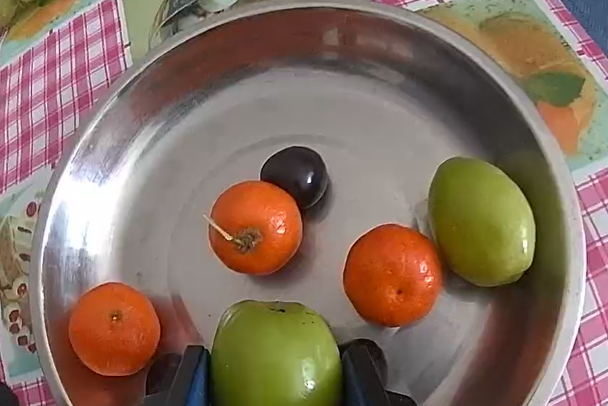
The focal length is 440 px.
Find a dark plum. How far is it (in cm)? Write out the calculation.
Location: (296, 177)
Edge pixels: (274, 154), (326, 195)
Span in pixels = sqrt((326 - 274)**2 + (195 - 154)**2) = 66 px
Actual span ~ 2.8 cm
Distance = focal length * actual span / span in pixels = 440 * 2.8 / 66 = 18.7 cm
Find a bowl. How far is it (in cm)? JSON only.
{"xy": [310, 69], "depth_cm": 20.5}
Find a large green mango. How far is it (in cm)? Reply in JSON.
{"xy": [277, 397], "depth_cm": 10.1}
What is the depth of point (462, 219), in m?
0.144
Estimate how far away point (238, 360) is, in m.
0.106
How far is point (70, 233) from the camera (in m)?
0.201
